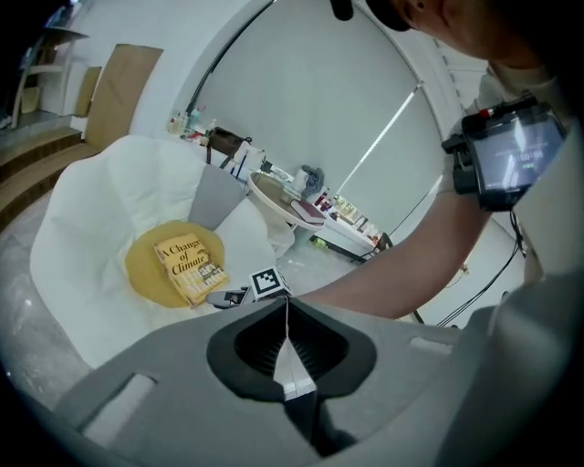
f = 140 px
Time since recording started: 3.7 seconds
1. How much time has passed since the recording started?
3.7 seconds have passed since the recording started.
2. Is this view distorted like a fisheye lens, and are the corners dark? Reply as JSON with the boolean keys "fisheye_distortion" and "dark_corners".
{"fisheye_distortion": true, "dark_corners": true}
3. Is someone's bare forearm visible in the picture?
Yes, on the right side.
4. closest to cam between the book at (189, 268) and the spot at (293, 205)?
book
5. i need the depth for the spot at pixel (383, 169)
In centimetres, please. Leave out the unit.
149.3
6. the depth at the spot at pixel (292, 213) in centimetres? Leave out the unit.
69.9
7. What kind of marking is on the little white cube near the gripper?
A black-and-white square marker pattern.
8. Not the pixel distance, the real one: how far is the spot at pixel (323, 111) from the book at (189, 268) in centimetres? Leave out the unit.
157.4
